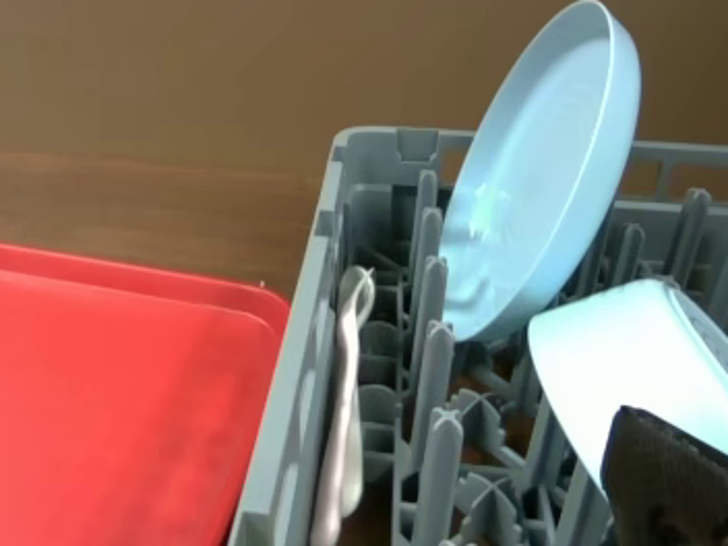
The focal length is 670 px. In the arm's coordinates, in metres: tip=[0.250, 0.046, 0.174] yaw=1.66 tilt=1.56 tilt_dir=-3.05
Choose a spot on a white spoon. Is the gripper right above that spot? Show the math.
White spoon: at (344, 404)
Spot straight below the gripper: below the image
Gap right in the image ~ 0.027 m
Gap up in the image ~ 0.163 m
Image right, in the arm's axes = (cos(yaw), sin(yaw)) = (cos(1.66), sin(1.66)) = (-0.089, 0.996)
Image up, in the arm's axes = (-sin(yaw), cos(yaw)) = (-0.996, -0.089)
Move = gap right * image right + gap up * image up = 0.027 * (-0.089, 0.996) + 0.163 * (-0.996, -0.089) = (-0.165, 0.012) m
Target = tip + move = (0.250, 0.046) + (-0.165, 0.012) = (0.085, 0.058) m
Distance to move = sqrt((-0.165)**2 + 0.012**2) = 0.165 m
Lined up (within 0.02 m)? 0.165 >= 0.02, so no
